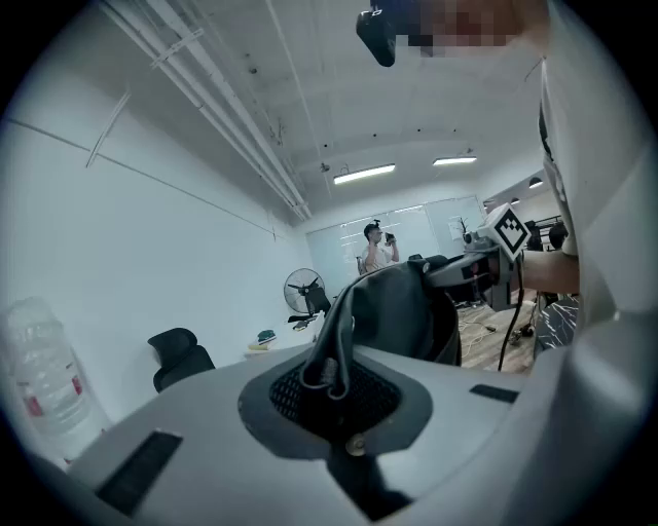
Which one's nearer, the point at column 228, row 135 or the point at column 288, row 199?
Going with the point at column 228, row 135.
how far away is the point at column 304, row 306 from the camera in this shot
Close to 294 cm.
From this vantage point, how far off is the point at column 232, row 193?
Depth: 166 cm.
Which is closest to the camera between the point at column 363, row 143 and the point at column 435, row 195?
Going with the point at column 363, row 143.
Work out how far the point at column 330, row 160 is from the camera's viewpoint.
It's roughly 306 cm from the lens.
